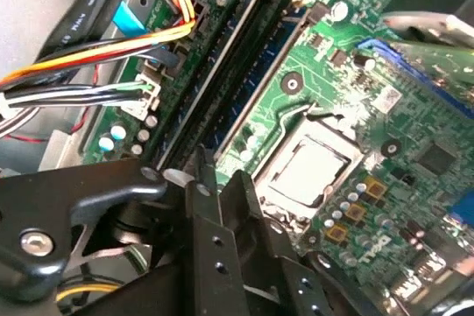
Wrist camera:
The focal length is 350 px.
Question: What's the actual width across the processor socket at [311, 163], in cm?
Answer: That'd be about 5.5 cm.

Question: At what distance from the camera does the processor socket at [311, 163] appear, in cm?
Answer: Looks like 20.1 cm.

